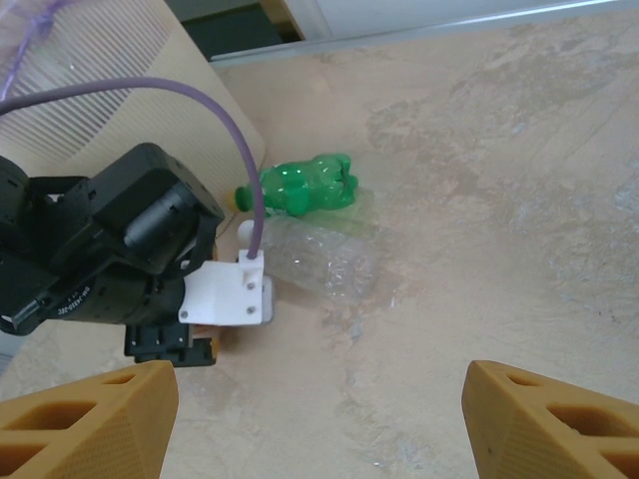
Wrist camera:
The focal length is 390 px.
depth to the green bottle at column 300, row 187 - 43 cm
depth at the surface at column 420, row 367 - 32 cm
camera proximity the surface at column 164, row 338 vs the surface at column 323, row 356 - the surface at column 164, row 338
